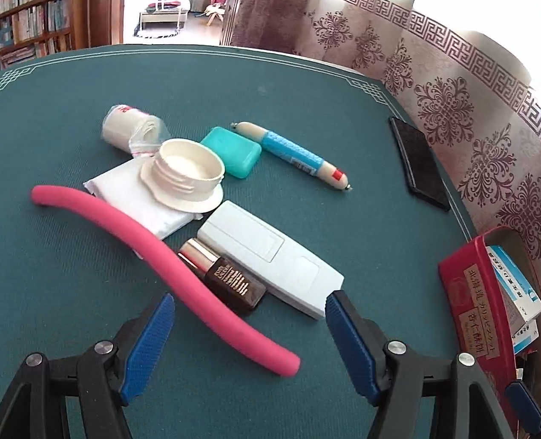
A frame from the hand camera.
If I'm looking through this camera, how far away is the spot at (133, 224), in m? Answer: 0.14
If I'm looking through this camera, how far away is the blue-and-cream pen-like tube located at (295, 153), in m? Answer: 0.24
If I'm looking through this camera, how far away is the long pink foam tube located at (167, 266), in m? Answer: 0.13
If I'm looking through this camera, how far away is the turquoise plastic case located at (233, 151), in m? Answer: 0.22
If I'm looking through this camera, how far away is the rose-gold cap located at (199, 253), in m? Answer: 0.16
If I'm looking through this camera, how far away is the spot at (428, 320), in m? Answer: 0.19
